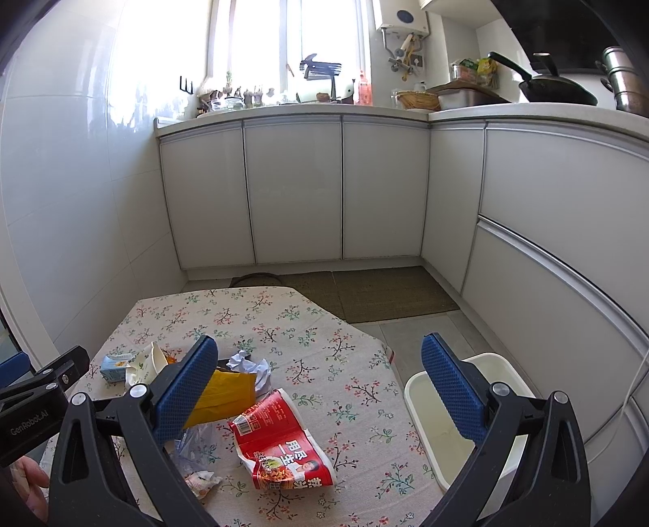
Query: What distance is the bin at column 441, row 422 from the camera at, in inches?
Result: It's about 16.9 inches away.
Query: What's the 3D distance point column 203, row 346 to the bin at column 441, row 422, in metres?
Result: Roughly 0.557 metres.
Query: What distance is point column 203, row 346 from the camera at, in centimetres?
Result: Around 9.5 centimetres.
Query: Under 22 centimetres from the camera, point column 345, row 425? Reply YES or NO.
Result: NO
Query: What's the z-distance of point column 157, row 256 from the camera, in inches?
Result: Close to 35.4 inches.
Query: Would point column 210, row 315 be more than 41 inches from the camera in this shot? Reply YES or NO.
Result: NO
